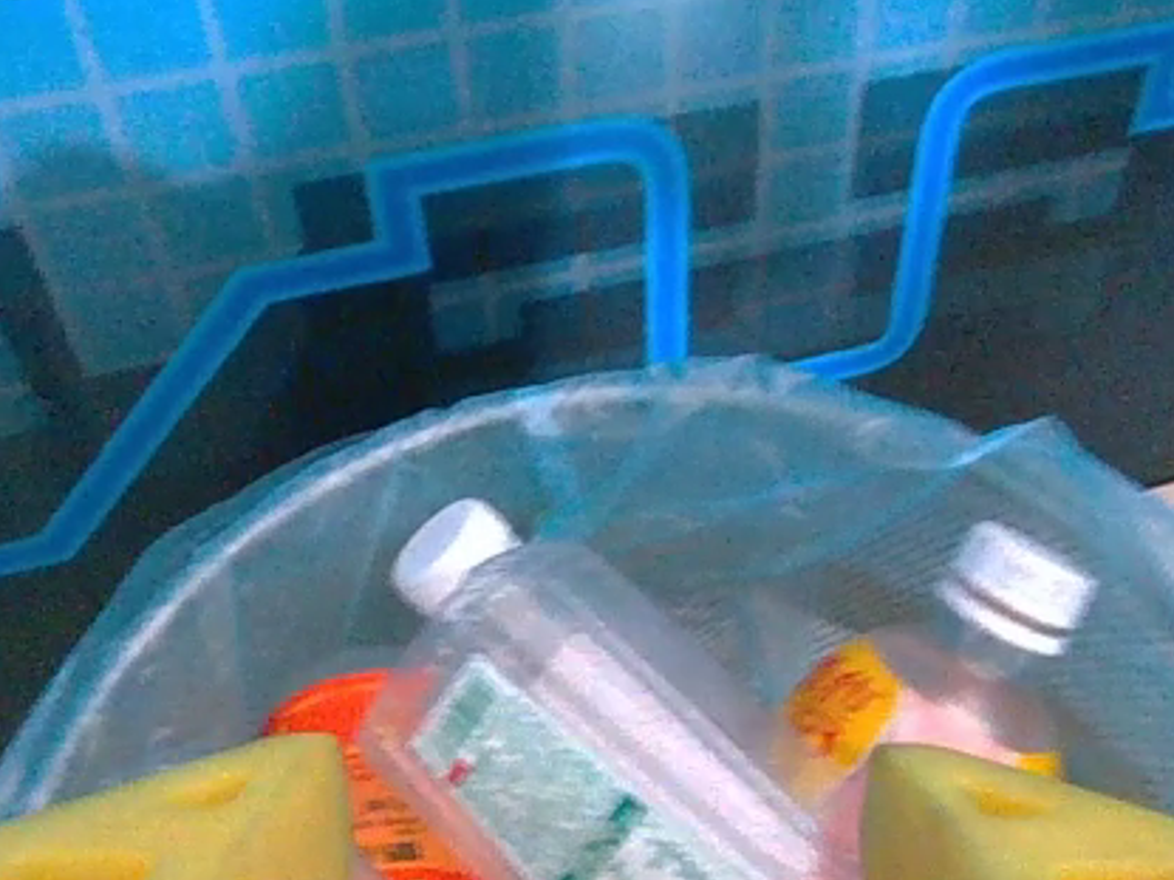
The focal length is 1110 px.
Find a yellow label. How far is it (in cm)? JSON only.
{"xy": [847, 700], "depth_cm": 25.1}
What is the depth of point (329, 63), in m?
0.355
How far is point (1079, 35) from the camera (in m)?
0.429
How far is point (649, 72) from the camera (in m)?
0.389
